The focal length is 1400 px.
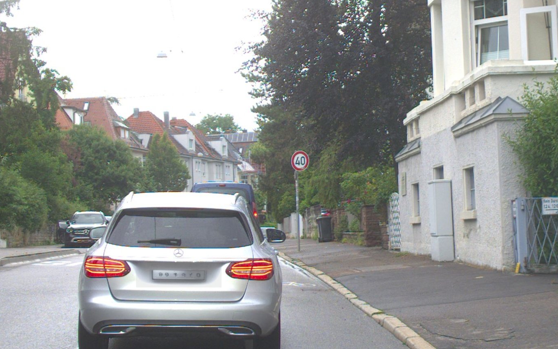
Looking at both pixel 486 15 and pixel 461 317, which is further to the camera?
pixel 486 15

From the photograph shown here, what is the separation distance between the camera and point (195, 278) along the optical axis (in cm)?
1126

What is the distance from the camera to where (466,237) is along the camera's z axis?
2437 cm

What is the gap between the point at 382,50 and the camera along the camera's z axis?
32.3 m

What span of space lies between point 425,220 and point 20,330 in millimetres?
15738

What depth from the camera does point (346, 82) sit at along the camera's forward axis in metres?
33.8

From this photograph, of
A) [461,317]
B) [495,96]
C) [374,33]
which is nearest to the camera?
[461,317]

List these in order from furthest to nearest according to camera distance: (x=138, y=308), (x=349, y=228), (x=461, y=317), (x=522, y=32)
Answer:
(x=349, y=228) → (x=522, y=32) → (x=461, y=317) → (x=138, y=308)

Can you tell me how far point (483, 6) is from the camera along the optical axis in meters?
25.2

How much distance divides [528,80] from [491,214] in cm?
221

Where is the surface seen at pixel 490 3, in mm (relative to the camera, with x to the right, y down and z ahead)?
(4124, -3320, 27194)

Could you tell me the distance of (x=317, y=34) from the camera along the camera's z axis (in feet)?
111

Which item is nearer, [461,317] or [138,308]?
[138,308]

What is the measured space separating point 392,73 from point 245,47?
3561 mm

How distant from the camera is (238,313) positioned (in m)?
11.2

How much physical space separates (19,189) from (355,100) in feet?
91.1

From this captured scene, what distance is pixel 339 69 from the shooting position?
34.0m

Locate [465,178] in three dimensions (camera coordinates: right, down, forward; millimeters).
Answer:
(3267, 77, 24441)

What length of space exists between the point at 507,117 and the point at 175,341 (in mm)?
10149

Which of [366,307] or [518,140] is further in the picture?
[518,140]

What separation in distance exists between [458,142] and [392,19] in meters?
8.99

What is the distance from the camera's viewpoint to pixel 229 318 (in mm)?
11206

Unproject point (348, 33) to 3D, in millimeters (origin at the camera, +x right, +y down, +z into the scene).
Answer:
(1764, -3541, 35413)
